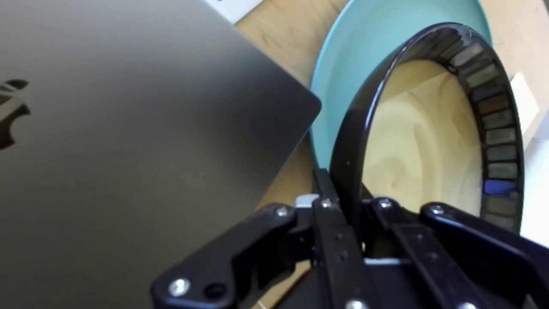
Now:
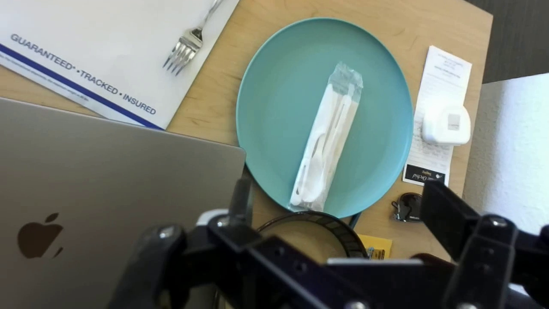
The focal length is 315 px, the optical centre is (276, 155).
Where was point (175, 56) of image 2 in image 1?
out of view
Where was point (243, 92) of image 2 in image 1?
[338, 28]
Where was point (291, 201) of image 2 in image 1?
hidden
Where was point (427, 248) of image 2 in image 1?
hidden
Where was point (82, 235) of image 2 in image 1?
[57, 135]
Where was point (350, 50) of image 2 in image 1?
hidden
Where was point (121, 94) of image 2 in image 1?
out of view
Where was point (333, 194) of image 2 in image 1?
hidden
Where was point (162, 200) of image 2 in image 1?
[195, 127]
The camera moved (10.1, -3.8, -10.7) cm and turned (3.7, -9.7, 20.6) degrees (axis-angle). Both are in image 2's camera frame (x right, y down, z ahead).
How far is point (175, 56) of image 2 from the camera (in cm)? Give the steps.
Same point in image 1: out of view, so can't triangulate
Depth by eye ≈ 35.8 cm
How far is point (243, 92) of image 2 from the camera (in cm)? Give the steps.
Same point in image 1: (338, 28)
Lens distortion: small
Corrected for the turn = (338, 28) rotated by (-3.7, 9.7, -20.6) degrees = (346, 23)
Shift in x = 346 − 243 = 103 px
Pixels from centre = 346 − 276 = 70 px
Depth = (focal length × move right − pixels from centre × move ahead) / shift = (315 × 10.1 − 70 × (-10.7)) / 103 = (3181.5 − (-749)) / 103 = 3930.5 / 103 = 38.2 cm
